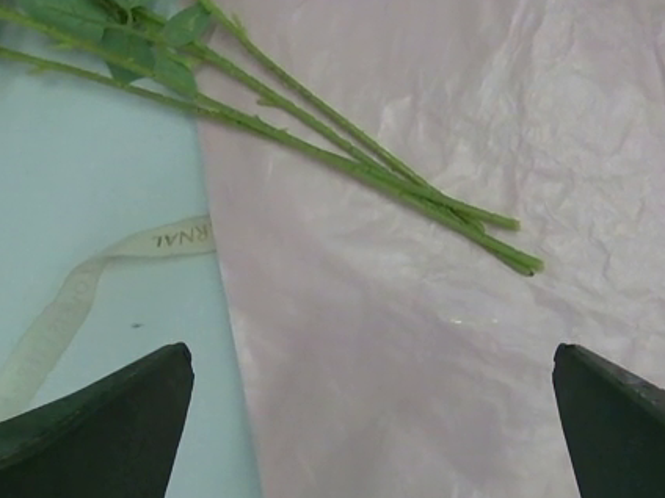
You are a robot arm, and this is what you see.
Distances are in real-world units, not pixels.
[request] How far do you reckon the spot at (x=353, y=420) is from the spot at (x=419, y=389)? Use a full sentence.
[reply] The straight-line distance between the spot at (x=353, y=420) and the spot at (x=419, y=389) is 0.043 metres.
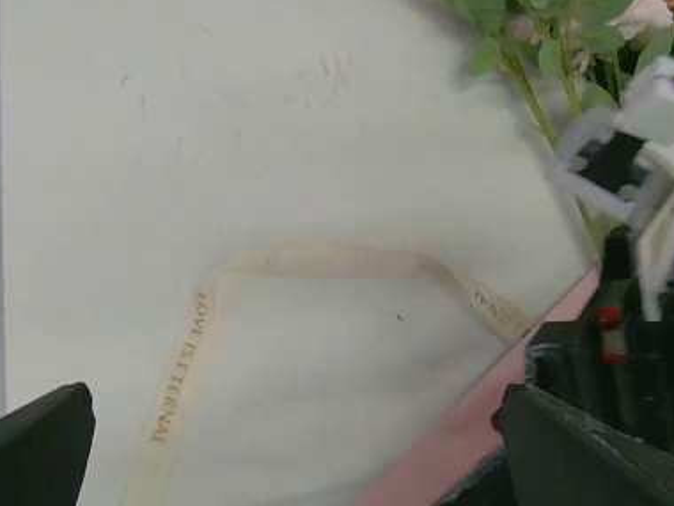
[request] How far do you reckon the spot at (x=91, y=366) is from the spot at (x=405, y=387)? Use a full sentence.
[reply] The straight-line distance between the spot at (x=91, y=366) and the spot at (x=405, y=387) is 0.228 metres.
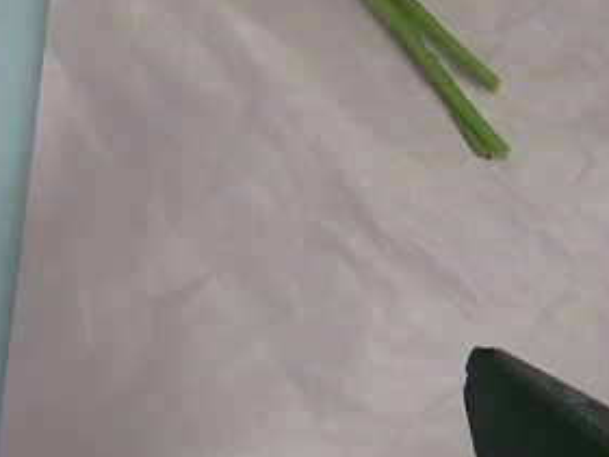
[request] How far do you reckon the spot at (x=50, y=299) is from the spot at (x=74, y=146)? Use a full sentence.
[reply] The straight-line distance between the spot at (x=50, y=299) and the spot at (x=74, y=146) is 0.062 metres.
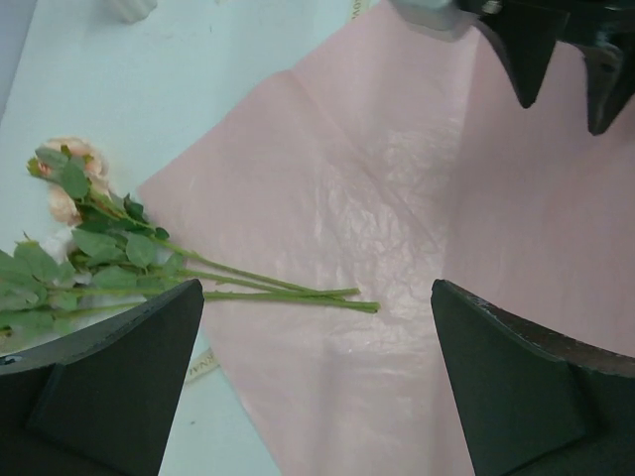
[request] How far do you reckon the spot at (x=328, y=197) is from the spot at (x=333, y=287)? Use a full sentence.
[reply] The straight-line distance between the spot at (x=328, y=197) and the spot at (x=333, y=287) is 0.104 metres.
